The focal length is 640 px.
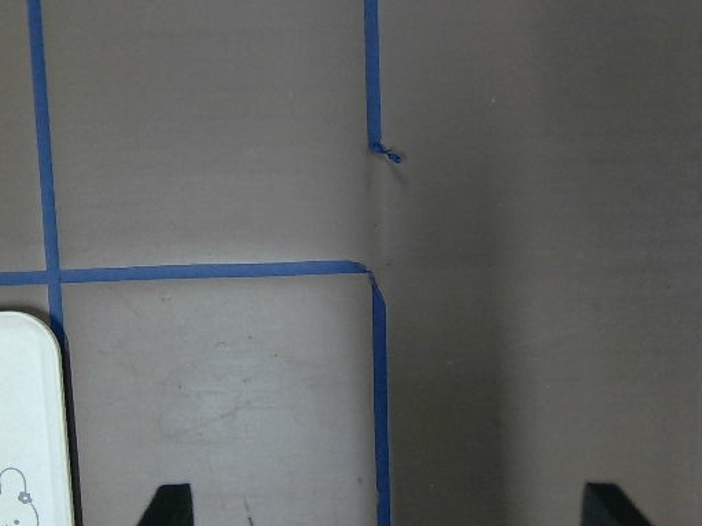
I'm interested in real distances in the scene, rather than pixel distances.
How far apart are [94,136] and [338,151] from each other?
178 mm

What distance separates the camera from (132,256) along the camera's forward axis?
0.47m

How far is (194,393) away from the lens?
1.567 ft

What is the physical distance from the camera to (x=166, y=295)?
471mm

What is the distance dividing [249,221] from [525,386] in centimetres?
23.9

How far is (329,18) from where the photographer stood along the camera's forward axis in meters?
0.45

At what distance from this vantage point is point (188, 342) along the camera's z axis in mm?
474

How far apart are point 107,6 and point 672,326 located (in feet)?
1.55

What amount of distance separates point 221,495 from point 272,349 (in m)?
0.12

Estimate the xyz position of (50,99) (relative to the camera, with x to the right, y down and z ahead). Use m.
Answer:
(-0.217, -0.118, 0.459)

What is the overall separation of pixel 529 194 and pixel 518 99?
0.07 m

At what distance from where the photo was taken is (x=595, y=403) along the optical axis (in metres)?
0.48

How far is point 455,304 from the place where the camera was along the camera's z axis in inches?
18.58

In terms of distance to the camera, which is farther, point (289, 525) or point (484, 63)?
point (289, 525)

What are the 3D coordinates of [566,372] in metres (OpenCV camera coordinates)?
(0.161, 0.082, 0.476)

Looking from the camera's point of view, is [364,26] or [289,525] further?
[289,525]

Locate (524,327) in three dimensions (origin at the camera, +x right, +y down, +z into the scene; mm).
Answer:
(128, 48, 473)

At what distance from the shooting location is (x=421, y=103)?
45.9cm

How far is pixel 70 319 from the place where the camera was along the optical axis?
0.47m

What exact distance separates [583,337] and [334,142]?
0.23 meters
